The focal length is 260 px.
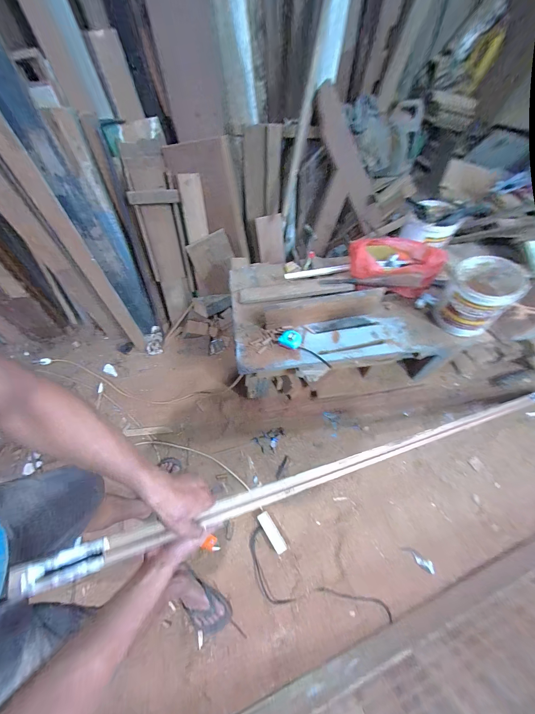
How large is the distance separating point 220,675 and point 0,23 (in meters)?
2.31

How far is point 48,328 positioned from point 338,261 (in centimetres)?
171.2

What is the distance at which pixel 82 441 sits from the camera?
35.2cm

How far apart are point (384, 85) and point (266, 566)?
2197 mm

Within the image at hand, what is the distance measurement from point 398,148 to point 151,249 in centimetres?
135.7

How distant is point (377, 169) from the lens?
143.1 cm

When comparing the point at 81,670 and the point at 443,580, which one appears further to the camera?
the point at 443,580

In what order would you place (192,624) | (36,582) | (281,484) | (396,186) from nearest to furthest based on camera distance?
(36,582), (281,484), (192,624), (396,186)

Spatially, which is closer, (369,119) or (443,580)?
(443,580)

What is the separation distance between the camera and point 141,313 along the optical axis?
146.4 cm

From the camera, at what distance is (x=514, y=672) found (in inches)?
29.06

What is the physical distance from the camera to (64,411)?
0.34m

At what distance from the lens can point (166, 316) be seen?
1.56 m

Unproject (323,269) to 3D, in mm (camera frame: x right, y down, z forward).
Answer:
(223, -345, 1040)

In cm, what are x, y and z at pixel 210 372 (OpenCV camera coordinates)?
(-31.6, 8.7, 144.3)

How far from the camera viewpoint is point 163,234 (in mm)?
1250

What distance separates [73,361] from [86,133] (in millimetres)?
1164

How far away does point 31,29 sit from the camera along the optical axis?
0.85 metres

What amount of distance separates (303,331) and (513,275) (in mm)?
682

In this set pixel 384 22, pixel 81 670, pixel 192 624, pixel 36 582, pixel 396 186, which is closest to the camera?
pixel 81 670

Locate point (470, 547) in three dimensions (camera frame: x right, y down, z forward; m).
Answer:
(0.864, 0.811, 1.086)

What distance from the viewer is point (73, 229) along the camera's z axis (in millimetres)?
1118

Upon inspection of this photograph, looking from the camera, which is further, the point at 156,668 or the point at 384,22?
the point at 384,22
